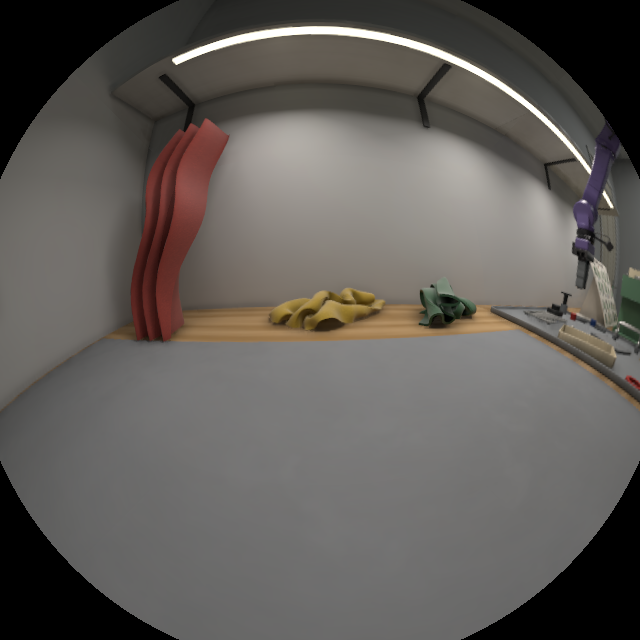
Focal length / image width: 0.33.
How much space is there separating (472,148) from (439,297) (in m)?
0.51

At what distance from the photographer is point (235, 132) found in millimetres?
348

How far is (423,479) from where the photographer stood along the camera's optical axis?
9.1cm

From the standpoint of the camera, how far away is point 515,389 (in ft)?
0.49

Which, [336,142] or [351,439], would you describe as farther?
[336,142]

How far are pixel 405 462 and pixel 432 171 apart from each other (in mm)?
598

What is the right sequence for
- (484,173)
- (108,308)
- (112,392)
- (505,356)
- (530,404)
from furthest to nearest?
(484,173) → (108,308) → (505,356) → (112,392) → (530,404)

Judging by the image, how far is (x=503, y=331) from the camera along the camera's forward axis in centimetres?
30.0

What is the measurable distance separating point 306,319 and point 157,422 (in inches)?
10.30

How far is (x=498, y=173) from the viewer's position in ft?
1.22

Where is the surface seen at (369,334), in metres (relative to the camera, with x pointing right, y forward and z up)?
(0.076, 0.316, -0.022)

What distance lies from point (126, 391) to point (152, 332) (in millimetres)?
165

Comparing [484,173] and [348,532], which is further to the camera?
[484,173]

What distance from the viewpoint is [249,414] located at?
154 mm

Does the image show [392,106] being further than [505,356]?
Yes

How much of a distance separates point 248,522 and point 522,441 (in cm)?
19.7

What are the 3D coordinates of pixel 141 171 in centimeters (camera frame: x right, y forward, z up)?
(-51.3, 33.8, 42.6)

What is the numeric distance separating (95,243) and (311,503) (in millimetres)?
595

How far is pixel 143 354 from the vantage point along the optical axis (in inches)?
9.44

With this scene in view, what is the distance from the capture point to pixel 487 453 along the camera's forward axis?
94 millimetres

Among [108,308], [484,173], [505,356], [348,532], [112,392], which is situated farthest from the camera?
[484,173]

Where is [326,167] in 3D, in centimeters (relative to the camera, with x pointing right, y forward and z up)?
(1.5, 39.4, 34.8)

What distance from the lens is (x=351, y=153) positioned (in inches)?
15.03
